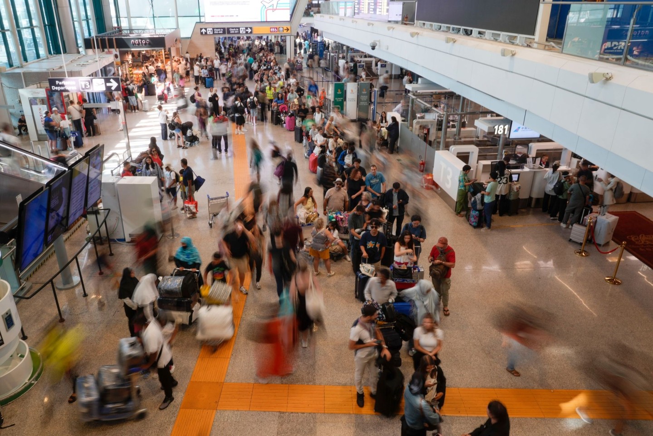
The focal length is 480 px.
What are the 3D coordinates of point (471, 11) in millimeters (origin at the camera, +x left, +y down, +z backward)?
(-3849, -5488, -12625)

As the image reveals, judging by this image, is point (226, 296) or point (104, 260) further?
point (104, 260)

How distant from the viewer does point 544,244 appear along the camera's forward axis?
984 cm

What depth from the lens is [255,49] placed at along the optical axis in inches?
1656

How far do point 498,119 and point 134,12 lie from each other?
99.6ft

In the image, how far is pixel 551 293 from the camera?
809 centimetres

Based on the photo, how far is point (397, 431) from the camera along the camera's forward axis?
5.36m

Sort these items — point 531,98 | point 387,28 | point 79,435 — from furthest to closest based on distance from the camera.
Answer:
point 387,28, point 531,98, point 79,435

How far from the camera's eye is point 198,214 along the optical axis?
36.3 ft

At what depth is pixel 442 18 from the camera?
14.9m

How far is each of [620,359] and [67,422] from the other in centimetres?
706

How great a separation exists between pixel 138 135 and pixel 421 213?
12.1 m

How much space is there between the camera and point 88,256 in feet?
30.1

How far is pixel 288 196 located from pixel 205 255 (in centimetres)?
204

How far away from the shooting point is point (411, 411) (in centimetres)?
459

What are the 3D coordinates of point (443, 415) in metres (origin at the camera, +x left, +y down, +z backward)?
(-1.37, 2.31, -5.56)

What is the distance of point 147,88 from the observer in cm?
2600

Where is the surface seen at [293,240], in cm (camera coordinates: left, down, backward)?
(54, 37, -778)

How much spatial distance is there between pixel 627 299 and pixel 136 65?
2875 cm

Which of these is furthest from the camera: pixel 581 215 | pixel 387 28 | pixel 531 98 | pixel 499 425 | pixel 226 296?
pixel 387 28

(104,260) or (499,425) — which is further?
(104,260)

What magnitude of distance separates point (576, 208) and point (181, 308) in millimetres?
8300

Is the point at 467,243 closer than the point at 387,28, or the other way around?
the point at 467,243
